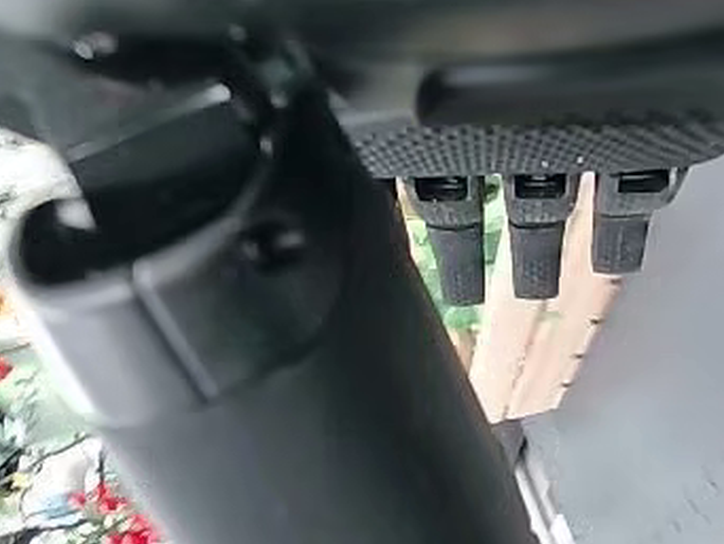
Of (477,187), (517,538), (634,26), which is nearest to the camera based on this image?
(634,26)

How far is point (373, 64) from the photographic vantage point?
0.06 metres

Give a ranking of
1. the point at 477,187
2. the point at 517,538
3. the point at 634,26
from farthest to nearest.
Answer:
1. the point at 477,187
2. the point at 517,538
3. the point at 634,26

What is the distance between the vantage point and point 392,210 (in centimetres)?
6.5

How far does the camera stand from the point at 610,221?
149 millimetres

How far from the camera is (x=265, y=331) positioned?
0.05m

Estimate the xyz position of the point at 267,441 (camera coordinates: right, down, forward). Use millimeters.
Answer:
(-8, 15, 57)

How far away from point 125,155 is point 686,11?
0.04m

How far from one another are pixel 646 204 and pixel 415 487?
101 millimetres

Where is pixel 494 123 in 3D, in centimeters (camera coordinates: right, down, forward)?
(1.3, -1.4, 6.4)

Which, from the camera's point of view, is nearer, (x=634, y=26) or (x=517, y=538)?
(x=634, y=26)

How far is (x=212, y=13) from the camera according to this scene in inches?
2.06

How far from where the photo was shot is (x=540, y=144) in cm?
7.2

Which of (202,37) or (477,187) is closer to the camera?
(202,37)

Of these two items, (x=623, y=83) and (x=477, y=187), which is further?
(x=477, y=187)

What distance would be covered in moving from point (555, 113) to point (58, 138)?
42 millimetres

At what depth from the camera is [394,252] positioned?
62 mm

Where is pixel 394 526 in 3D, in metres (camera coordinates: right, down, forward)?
(0.003, 0.026, 0.062)

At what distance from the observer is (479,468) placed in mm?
67

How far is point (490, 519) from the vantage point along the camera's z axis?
0.218 feet

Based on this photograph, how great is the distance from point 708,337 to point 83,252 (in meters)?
0.56

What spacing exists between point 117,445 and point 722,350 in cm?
55.1

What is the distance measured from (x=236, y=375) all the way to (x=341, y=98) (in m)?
0.03
